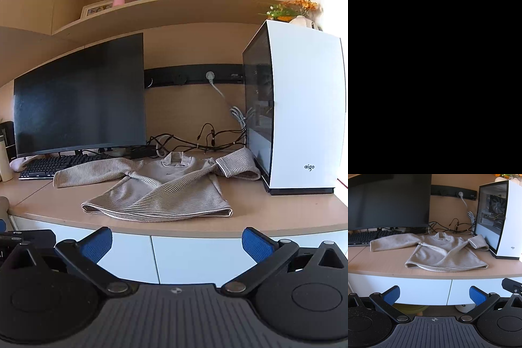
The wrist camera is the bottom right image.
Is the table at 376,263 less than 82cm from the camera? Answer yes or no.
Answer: Yes.
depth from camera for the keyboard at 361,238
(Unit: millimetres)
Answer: The camera is 564mm from the keyboard at 361,238.
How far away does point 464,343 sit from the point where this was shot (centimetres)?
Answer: That's 3.9cm.
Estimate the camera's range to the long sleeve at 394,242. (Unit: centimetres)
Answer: It's roughly 55.2cm from the lens.
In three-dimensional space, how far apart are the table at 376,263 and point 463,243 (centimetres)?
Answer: About 43.6cm apart.
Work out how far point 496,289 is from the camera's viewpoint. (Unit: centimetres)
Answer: Somewhere near 42.9cm.
